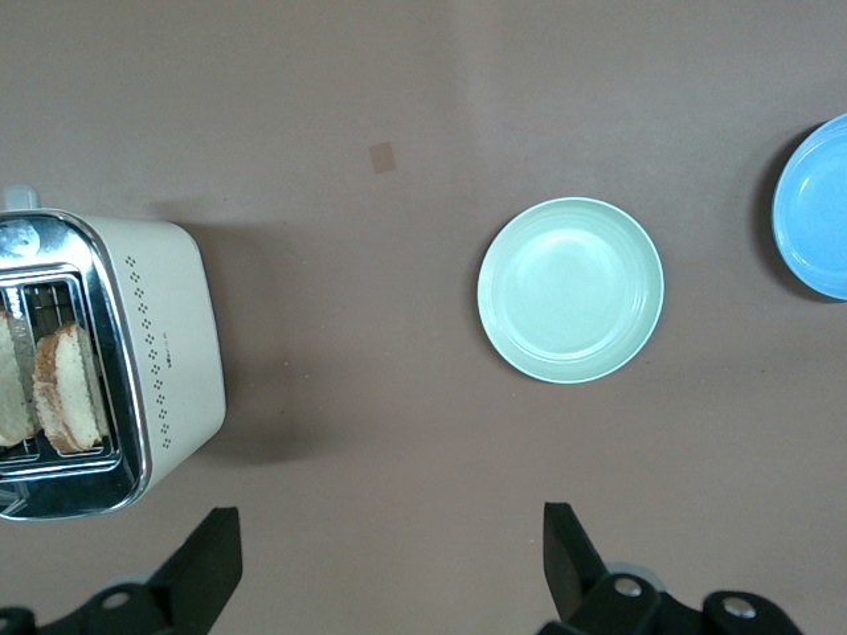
In the gripper's frame of reference, is the toaster at (125,278) up or down from the jaws' axis, and how much? No need to be exact.
Up by 8 centimeters

Teleop check — nudging the hand 32 centimeters forward, would it still be short of the toaster at (125,278)? Write 1 for yes and 0 for no.
0

how much distance between gripper fingers and the mint-green plate at (572,281)
No need to be exact.
Around 44 centimeters

Is the toaster at (125,278) located on the left relative to the gripper in this image? Write 1 for yes and 0 for no.
1

Looking at this frame, should the TCP go left to align with the bread slice at (66,389)? Write 1 for yes and 0 for no.
1

